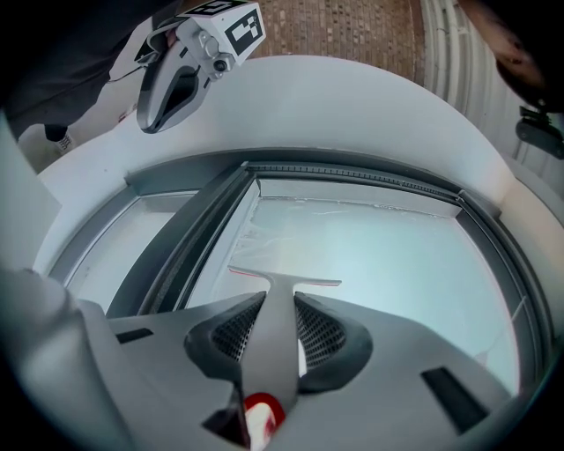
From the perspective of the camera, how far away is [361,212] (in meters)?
0.305

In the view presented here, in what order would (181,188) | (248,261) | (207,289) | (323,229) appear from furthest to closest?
1. (181,188)
2. (323,229)
3. (248,261)
4. (207,289)

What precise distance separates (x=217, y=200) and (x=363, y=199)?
0.356 meters

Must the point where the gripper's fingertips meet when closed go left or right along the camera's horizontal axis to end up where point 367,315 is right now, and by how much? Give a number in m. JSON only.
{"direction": "right", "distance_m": 0.054}

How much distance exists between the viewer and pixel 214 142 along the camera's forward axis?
0.347 metres

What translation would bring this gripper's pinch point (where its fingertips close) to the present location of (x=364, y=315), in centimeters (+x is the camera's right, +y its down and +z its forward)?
(5.2, -0.5, -4.9)

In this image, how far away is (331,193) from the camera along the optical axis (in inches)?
13.01

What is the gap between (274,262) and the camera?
0.211m

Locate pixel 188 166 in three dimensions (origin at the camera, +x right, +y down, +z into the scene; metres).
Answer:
(-0.326, -0.217, 0.383)

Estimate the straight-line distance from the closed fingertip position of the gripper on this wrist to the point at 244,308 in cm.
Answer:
3.1

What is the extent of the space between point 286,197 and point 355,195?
0.186 meters

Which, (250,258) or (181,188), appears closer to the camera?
(250,258)

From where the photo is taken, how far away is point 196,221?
0.179m

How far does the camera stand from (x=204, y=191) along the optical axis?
0.257 meters

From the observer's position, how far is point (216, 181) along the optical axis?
0.292 metres

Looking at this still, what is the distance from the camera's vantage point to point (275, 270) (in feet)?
0.652

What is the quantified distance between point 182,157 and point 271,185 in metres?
0.363

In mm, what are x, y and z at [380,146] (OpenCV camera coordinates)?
(290, -239, 300)

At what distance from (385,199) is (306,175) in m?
0.237

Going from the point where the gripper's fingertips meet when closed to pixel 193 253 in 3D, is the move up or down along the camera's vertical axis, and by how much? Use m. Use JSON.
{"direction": "up", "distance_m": 0.021}

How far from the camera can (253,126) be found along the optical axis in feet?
1.029

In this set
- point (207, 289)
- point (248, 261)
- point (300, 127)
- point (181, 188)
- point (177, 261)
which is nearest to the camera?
point (177, 261)

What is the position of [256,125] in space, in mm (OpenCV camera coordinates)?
(-71, -285, 312)

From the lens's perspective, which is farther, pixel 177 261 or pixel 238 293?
pixel 238 293

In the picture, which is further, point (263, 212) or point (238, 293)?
point (263, 212)

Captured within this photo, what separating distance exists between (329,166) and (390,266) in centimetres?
25.9

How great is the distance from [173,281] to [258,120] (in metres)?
0.405
